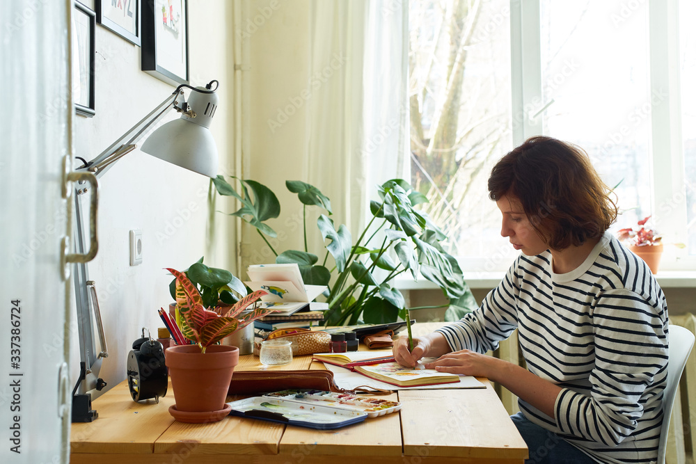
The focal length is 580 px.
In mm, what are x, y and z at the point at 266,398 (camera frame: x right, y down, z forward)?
(-156, 320, 1107)

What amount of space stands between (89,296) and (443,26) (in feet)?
6.87

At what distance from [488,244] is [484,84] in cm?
75

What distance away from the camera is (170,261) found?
172cm

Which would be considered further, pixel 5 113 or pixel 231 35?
pixel 231 35

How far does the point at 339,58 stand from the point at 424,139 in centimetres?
56

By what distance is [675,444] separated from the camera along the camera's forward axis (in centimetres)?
229

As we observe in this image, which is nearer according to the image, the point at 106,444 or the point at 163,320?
the point at 106,444

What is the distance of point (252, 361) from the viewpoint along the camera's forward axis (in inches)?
54.7

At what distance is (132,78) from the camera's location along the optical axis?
1.46 meters

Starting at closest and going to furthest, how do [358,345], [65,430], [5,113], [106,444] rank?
[5,113] < [65,430] < [106,444] < [358,345]

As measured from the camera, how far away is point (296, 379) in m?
1.13

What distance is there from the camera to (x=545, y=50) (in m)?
2.68

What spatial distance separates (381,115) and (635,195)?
1.25m

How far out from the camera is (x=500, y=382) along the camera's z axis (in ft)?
4.31

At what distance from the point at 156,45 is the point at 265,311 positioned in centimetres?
89

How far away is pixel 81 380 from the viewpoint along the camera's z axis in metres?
1.07

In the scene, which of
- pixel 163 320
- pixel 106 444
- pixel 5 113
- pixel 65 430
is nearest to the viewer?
pixel 5 113

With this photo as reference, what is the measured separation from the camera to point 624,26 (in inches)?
105

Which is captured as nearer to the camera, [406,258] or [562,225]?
[562,225]

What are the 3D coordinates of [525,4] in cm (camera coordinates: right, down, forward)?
(82, -105, 265)

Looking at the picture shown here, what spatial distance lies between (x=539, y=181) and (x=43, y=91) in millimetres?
1046

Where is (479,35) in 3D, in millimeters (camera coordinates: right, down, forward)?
(609, -915, 2674)
